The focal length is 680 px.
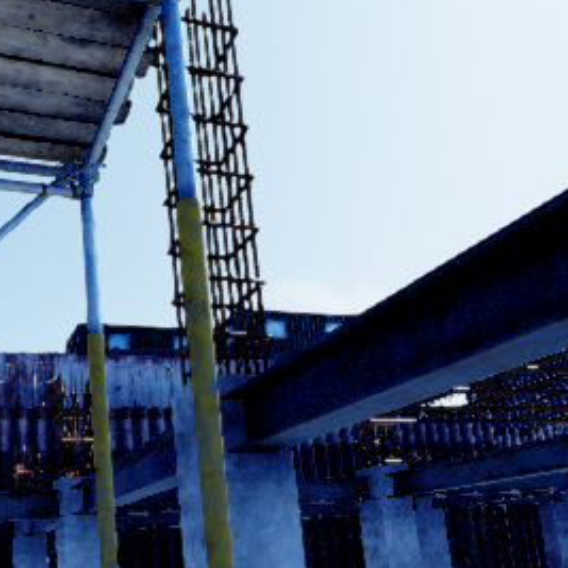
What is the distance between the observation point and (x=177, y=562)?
18051 mm

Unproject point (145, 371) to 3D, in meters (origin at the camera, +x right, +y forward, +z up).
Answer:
(-4.65, 22.38, -2.99)

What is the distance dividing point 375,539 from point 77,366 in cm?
1357

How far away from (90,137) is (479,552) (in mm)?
23102

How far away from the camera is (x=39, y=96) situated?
11.6 feet

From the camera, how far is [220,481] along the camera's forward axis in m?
2.20

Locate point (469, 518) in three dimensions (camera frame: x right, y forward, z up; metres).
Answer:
(6.31, 23.36, -8.14)

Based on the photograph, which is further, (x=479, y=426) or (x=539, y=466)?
(x=479, y=426)

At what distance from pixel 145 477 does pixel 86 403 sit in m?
3.64

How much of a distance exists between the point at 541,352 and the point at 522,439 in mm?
31155

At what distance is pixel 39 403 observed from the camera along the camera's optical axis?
20221 millimetres

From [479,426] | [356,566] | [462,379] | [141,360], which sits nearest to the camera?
[462,379]

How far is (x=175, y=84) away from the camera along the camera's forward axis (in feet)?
9.04

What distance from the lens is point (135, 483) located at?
6.38 metres

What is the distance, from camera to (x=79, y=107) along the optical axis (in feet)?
12.0

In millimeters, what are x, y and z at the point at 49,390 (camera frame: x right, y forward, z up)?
(-7397, 20556, -3365)

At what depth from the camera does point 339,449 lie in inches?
863

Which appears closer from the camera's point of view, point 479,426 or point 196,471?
point 196,471

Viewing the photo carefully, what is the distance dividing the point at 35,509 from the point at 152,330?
20.4 meters

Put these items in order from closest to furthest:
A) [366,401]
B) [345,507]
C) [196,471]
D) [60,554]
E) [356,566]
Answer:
[366,401] → [196,471] → [60,554] → [345,507] → [356,566]

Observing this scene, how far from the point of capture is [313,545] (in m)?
20.3

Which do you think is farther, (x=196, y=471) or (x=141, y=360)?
(x=141, y=360)

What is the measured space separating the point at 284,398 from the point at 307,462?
1801cm
